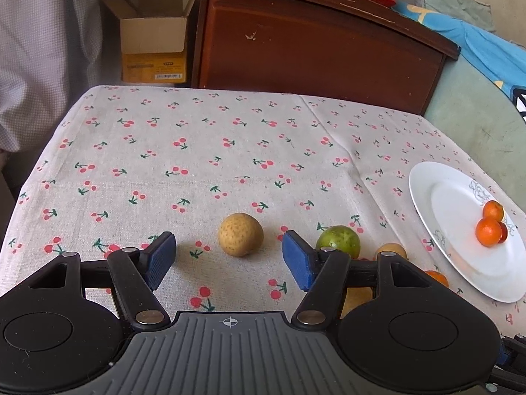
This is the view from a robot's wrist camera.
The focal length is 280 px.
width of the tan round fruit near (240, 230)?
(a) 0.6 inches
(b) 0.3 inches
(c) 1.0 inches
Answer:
c
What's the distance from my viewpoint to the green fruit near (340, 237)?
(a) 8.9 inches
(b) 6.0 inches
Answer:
b
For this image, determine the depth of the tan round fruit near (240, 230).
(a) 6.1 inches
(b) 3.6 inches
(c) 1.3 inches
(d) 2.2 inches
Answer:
a
